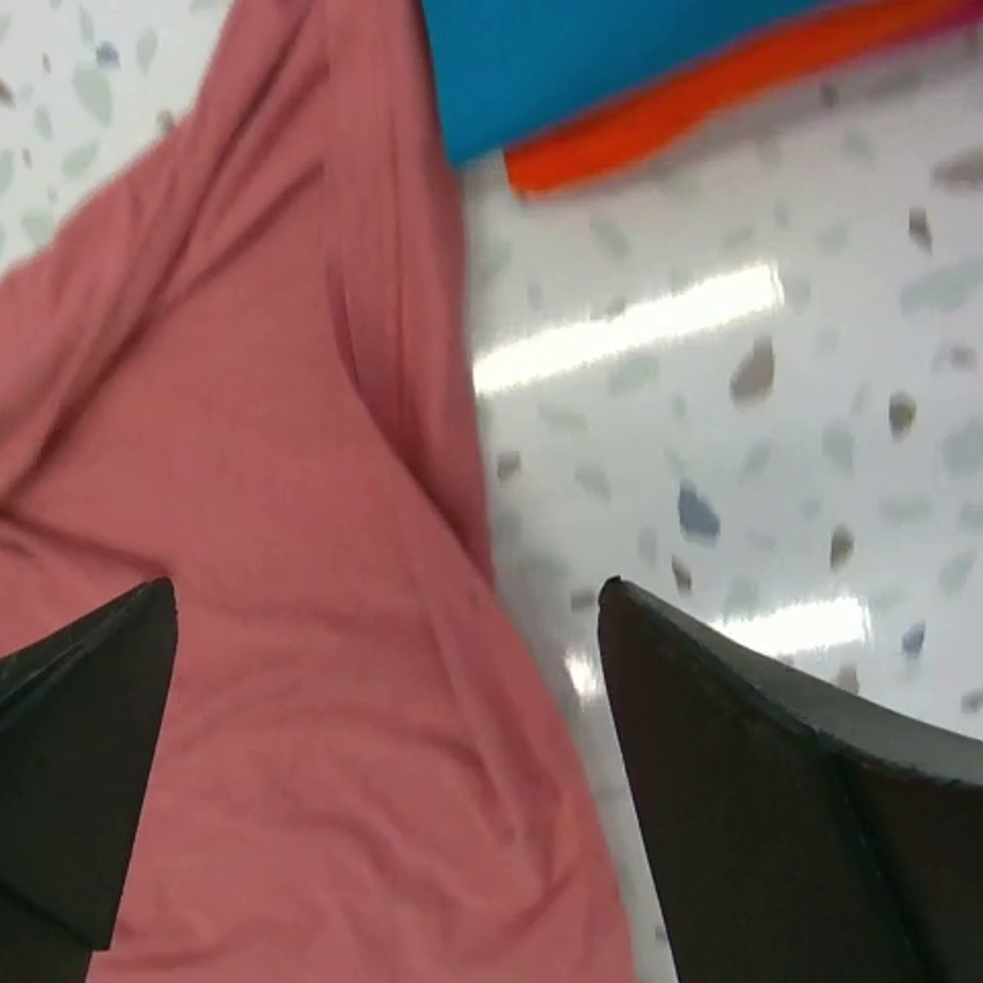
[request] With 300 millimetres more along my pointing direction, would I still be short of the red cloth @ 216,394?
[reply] No
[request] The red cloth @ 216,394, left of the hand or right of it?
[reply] Left
